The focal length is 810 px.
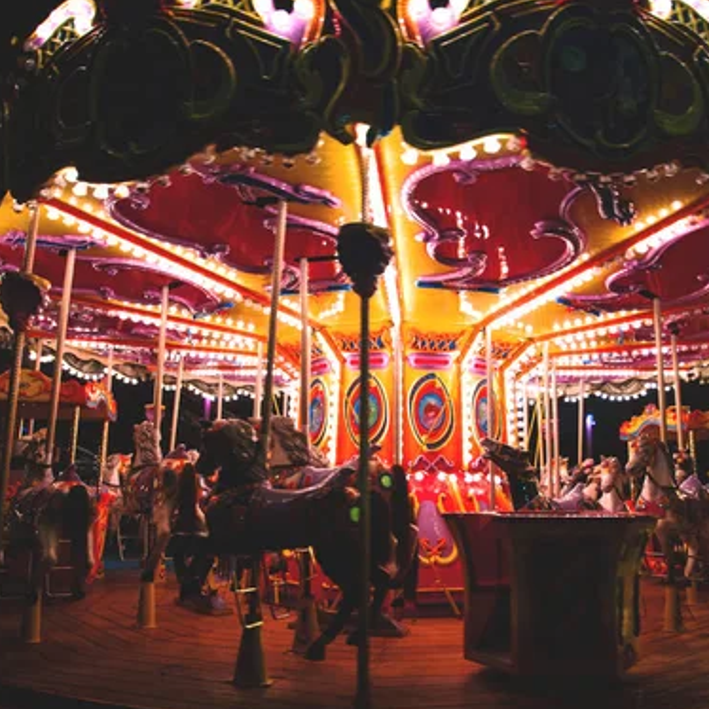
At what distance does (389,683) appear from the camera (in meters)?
4.70

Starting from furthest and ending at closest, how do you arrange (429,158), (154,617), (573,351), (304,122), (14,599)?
(573,351) > (14,599) > (154,617) > (429,158) > (304,122)

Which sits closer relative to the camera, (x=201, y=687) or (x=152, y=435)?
(x=201, y=687)

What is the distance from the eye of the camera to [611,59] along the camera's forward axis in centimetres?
440

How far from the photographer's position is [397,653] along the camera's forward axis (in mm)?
5638

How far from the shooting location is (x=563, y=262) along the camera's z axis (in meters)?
7.71

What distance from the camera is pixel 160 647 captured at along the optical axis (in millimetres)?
5811

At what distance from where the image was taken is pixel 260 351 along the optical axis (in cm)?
1242

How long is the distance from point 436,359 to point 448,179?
2957mm

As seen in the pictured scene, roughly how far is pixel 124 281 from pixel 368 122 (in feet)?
18.6

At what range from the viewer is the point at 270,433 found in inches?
232

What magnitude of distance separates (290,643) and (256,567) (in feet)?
2.22

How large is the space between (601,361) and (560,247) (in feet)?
19.5

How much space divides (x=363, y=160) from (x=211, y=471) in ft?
7.59

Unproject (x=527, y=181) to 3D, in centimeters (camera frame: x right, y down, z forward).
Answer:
(134, -134, 609)

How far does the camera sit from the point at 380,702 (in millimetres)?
4249

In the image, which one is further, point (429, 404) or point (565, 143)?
point (429, 404)

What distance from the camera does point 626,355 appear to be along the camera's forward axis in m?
12.6

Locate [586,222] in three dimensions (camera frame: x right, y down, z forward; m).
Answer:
(2.00, -1.14, 6.81)

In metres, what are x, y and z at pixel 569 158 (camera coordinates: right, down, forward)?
(1.26, -1.15, 4.59)

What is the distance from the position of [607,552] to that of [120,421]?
23871mm

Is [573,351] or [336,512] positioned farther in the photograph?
[573,351]

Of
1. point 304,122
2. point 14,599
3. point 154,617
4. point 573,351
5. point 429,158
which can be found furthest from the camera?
point 573,351
